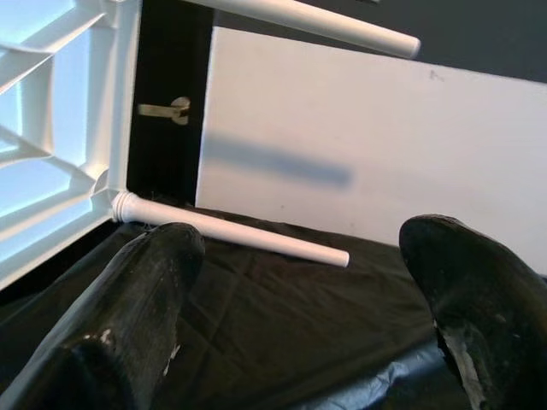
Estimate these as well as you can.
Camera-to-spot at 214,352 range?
13 inches.
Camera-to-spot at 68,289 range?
14 inches.
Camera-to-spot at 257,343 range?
14 inches.
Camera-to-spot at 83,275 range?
15 inches.
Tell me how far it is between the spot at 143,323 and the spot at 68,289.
14 inches.
